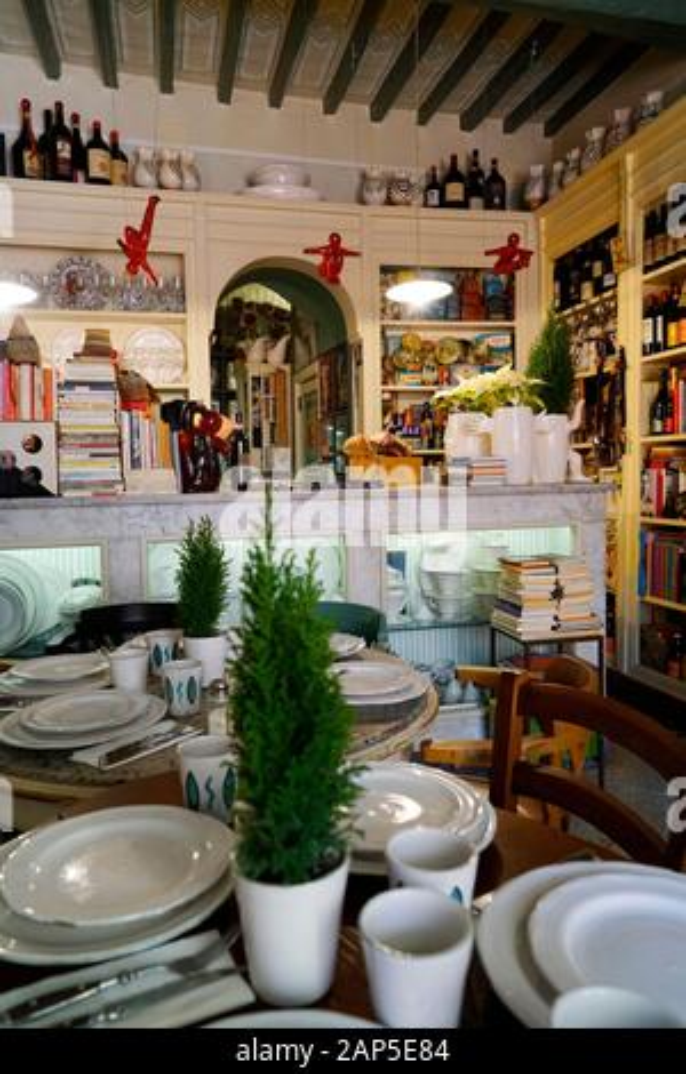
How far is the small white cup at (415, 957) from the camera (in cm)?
51.5
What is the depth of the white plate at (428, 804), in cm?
89.5
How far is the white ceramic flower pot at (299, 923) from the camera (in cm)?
56.1
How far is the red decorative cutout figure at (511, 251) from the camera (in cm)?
436.7
